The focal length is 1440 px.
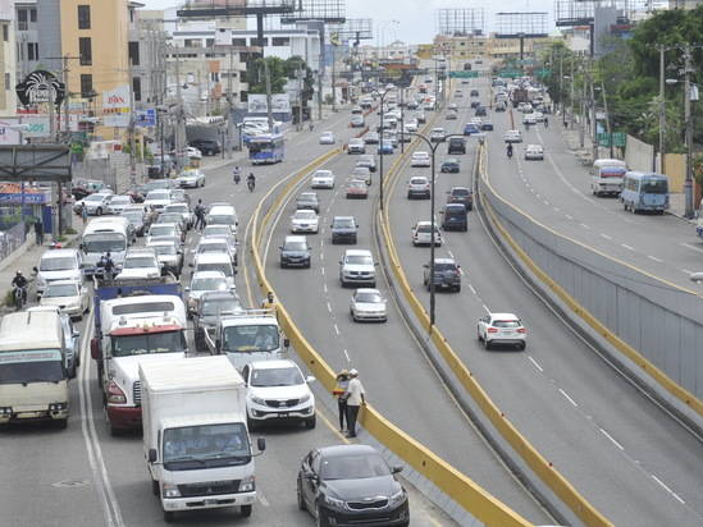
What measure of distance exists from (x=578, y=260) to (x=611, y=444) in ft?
62.8

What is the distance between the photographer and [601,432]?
39.2 metres

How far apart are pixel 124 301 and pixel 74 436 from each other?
4245 mm

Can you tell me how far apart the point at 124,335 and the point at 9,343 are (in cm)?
290

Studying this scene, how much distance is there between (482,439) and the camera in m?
36.7

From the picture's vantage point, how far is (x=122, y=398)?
32.5m

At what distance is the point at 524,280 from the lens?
65.3 m

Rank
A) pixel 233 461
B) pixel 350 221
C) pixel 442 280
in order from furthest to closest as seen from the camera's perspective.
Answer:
pixel 350 221 → pixel 442 280 → pixel 233 461

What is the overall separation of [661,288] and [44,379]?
20645 millimetres

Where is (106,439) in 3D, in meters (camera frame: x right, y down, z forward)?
(-5.63, 4.05, 32.97)

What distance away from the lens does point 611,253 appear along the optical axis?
6247 cm

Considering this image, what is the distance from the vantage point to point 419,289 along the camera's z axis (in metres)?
62.6

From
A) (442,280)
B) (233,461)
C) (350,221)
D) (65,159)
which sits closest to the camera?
(233,461)

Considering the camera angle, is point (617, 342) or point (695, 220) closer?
point (617, 342)

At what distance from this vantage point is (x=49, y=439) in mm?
33205

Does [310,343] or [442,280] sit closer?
[310,343]

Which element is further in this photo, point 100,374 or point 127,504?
point 100,374

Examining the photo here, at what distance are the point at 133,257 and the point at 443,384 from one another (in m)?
15.7

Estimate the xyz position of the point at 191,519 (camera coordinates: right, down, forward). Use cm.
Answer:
(-284, 455, 2544)

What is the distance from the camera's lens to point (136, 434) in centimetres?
3335

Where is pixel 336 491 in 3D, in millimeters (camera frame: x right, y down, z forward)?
(-251, 3731, 23436)

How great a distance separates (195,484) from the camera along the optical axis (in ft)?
80.3

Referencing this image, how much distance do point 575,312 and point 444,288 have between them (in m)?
8.05
